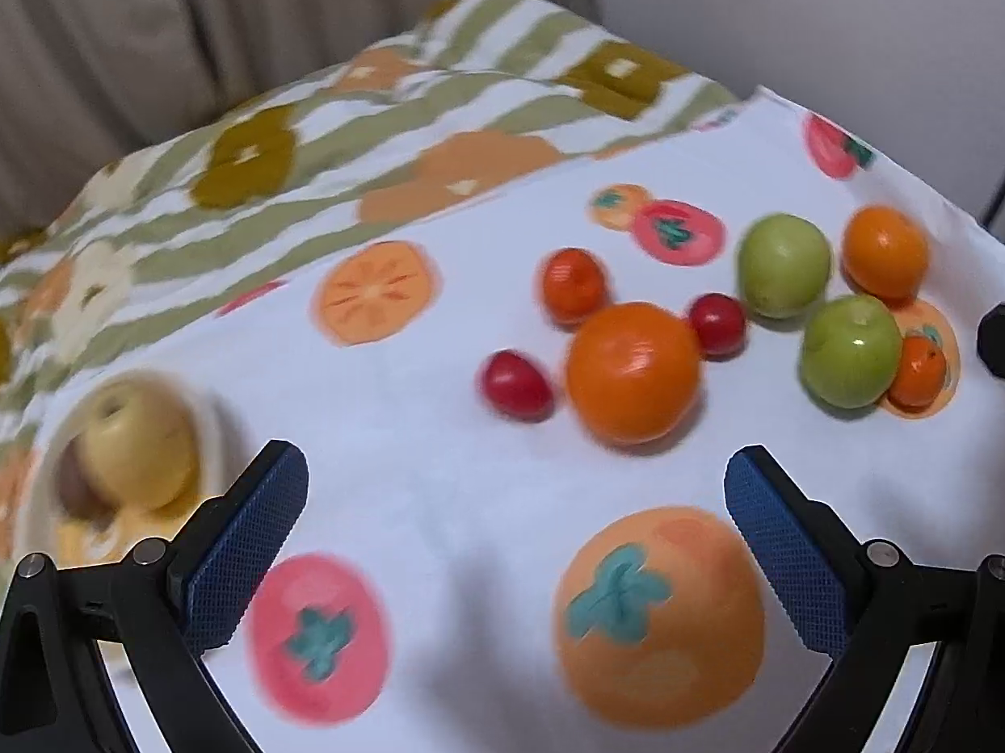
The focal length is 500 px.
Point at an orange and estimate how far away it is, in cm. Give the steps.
Location: (632, 358)
Edges: (633, 303), (633, 444)
Size in the image = 444 - 303 = 141 px
Actual size ~ 5.9 cm
Distance from the camera = focal length * actual size / size in the image = 500 * 5.9 / 141 = 20.9 cm
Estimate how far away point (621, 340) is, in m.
0.196
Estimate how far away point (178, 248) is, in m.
0.678
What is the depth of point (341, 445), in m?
0.236
